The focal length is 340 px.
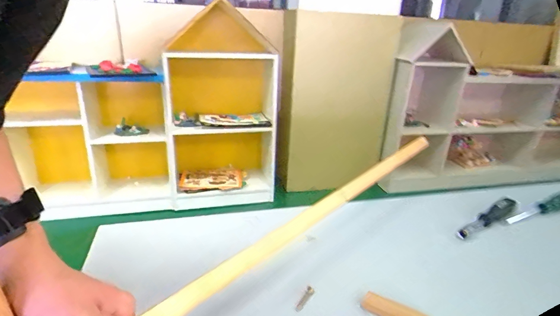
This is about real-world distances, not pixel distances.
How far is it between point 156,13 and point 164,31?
0.430ft

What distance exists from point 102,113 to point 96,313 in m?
2.13

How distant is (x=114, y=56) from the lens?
2142mm

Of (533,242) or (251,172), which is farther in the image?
(251,172)

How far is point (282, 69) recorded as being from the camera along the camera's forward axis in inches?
86.00

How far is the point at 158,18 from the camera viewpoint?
2.27 meters

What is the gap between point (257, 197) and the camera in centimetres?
223.6

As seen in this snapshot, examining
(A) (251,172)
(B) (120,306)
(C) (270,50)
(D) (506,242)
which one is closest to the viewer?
(B) (120,306)

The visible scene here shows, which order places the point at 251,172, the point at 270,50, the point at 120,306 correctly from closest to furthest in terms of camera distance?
the point at 120,306, the point at 270,50, the point at 251,172

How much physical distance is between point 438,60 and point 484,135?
67.7 centimetres

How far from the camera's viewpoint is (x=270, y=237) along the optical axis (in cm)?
37.5

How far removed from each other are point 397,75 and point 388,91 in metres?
0.14

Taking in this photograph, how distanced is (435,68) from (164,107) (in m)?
1.87

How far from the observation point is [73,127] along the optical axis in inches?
72.84

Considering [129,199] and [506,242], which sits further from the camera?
[129,199]

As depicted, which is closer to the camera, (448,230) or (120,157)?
(448,230)

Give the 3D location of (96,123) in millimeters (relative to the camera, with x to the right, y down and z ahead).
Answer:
(-1135, -211, 2105)

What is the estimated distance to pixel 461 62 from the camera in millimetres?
2292

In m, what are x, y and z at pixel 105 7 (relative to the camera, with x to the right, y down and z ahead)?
(-1.105, -0.951, 2.155)

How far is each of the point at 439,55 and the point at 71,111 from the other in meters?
2.37

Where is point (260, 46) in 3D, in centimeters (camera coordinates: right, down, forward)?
(-12.2, -71.0, 216.3)

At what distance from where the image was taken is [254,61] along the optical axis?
7.349 ft

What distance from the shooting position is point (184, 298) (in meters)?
0.31
